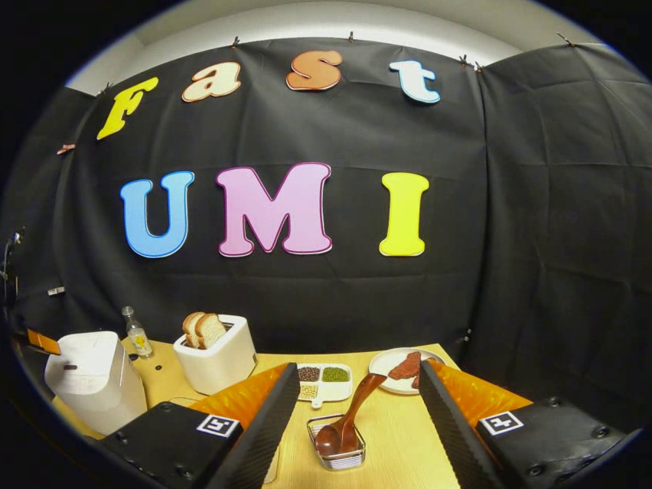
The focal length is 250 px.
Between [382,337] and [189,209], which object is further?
[382,337]

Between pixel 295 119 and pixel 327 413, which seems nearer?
pixel 327 413

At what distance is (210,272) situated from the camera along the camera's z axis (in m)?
0.74

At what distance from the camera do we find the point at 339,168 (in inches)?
29.17

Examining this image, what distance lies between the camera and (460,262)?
0.79 meters

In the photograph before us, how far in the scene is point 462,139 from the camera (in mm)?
757

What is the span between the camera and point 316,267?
2.485 feet

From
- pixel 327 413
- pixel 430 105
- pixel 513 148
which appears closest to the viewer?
pixel 327 413

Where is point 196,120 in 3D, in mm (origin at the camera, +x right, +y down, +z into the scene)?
(-466, -488, 661)

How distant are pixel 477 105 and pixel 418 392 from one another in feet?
3.97

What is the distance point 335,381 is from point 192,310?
55.4cm

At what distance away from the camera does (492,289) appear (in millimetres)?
750

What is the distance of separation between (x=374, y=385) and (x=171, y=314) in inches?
30.30

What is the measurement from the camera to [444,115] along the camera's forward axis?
74.9cm

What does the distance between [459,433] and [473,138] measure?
40.97 inches

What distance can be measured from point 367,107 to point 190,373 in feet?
3.37

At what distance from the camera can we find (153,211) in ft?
2.24

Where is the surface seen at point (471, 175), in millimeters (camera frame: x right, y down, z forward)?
(526, -302, 766)

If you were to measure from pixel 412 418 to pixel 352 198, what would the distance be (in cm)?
69.1

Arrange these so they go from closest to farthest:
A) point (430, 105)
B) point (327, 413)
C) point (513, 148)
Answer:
point (327, 413), point (513, 148), point (430, 105)

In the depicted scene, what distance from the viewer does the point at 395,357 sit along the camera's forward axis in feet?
1.94

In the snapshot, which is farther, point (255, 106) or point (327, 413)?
point (255, 106)

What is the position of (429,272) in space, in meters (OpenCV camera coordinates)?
(0.353, 0.108, 0.783)
